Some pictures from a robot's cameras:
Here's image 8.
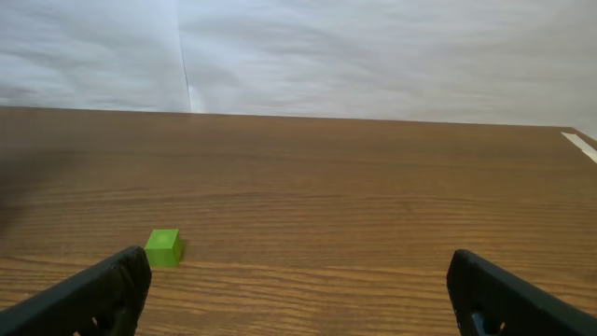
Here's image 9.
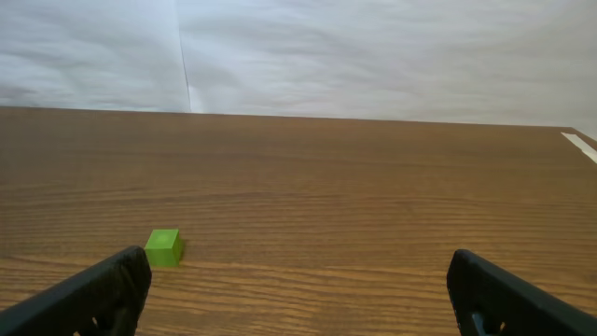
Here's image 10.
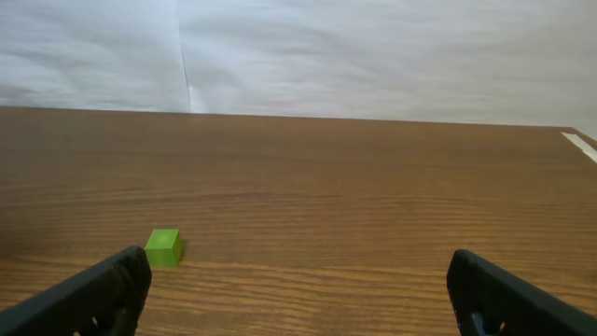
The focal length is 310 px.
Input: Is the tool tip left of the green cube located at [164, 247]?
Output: No
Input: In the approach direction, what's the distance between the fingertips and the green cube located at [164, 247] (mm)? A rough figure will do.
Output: 150
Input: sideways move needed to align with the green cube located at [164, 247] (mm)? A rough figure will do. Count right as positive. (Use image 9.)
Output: -132
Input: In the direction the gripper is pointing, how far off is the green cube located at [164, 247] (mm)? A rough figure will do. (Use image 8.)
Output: 150
